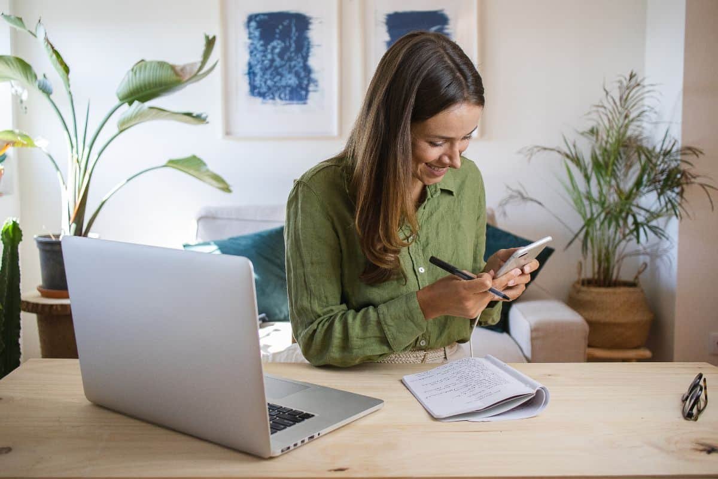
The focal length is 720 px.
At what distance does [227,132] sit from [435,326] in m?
2.20

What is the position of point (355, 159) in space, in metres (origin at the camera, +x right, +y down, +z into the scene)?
(-0.01, -0.17, 1.51)

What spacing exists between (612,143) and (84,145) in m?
2.26

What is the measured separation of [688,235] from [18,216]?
3.11 meters

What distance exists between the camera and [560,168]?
352 cm

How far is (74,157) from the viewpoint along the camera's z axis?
116 inches

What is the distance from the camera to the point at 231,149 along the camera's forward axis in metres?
3.51

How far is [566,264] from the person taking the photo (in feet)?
11.8

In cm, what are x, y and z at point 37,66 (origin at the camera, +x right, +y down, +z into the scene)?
(-154, -83, 346)

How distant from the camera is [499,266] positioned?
1.46m

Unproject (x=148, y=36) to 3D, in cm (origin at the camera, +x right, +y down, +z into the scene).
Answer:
(-100, -97, 344)

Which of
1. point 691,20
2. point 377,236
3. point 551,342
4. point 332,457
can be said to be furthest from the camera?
point 691,20

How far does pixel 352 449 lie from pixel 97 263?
0.46 meters

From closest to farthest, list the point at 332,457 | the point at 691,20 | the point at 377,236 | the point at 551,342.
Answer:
the point at 332,457 < the point at 377,236 < the point at 551,342 < the point at 691,20

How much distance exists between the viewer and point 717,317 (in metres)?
3.25

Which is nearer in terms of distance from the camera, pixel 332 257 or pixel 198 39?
pixel 332 257

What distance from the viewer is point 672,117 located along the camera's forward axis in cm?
320

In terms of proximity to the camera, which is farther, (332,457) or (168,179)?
(168,179)

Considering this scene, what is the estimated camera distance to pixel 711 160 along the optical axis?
10.4 feet

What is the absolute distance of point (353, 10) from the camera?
135 inches

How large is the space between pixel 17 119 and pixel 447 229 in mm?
2653

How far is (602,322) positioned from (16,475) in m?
2.71

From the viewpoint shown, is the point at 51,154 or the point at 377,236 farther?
the point at 51,154
